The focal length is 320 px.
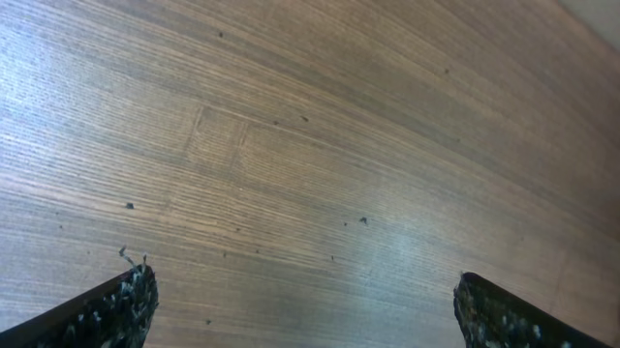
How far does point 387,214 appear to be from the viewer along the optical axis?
304mm

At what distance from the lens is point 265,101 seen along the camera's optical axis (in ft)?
0.846

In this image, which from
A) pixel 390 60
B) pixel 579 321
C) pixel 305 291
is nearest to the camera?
pixel 305 291

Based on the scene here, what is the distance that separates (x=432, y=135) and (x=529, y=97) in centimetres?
15.7

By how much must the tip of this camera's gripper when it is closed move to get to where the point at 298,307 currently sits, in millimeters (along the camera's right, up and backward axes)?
(-9, -82, -178)

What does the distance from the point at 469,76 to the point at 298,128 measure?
205 mm

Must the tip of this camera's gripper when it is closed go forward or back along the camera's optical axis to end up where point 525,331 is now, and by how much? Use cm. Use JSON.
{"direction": "back", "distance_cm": 2.8}

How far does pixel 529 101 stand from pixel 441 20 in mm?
156

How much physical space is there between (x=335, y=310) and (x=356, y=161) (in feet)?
0.453

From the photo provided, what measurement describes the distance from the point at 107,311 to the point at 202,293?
7.30 inches

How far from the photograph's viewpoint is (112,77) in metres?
0.217

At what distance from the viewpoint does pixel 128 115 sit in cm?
22.2

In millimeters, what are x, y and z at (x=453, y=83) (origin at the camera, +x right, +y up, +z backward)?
(151, 97, -330)

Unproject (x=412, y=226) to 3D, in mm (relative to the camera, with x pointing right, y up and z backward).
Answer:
(102, -52, -315)

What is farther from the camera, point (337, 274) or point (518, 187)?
point (518, 187)

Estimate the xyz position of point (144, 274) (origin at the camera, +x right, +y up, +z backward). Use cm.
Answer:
(-4.7, -2.8, -8.9)

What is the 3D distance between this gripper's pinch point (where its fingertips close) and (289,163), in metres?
0.177

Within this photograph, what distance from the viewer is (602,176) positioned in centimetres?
43.2

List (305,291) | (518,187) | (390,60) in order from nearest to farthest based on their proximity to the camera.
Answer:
(305,291) < (390,60) < (518,187)

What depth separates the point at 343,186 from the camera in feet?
0.938

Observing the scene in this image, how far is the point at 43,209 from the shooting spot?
20.5cm

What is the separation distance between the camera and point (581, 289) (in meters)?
0.423

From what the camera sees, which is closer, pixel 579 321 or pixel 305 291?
pixel 305 291

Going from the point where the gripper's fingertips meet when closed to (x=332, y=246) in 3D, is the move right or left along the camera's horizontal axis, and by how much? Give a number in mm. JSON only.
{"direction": "right", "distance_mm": 21}

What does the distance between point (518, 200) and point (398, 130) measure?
0.191 meters

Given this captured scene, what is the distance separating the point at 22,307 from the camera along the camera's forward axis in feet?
0.666

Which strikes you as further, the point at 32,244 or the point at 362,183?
the point at 362,183
